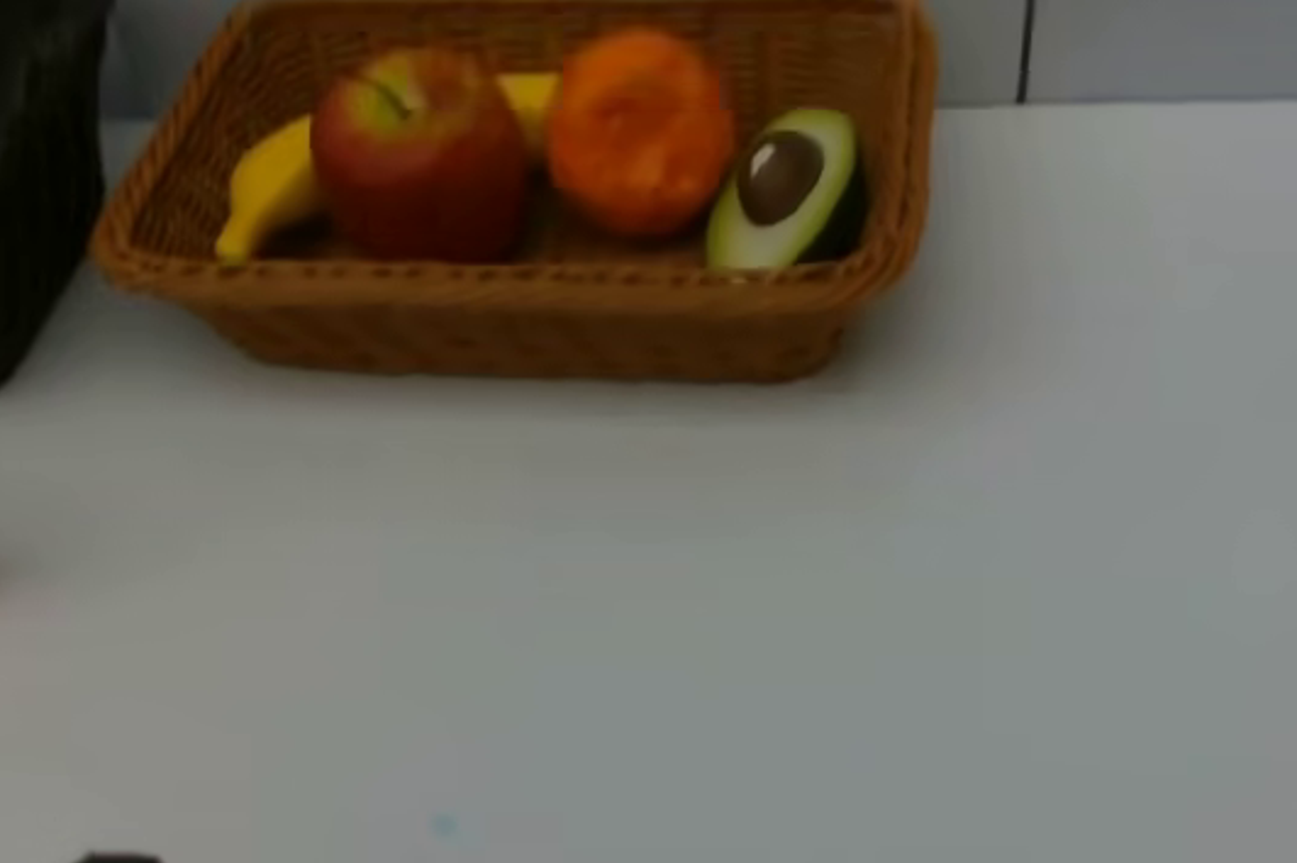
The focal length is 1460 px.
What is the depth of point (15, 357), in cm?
58.1
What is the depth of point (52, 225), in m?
0.586
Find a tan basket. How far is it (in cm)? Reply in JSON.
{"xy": [522, 320], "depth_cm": 51.5}
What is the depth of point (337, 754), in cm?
45.8
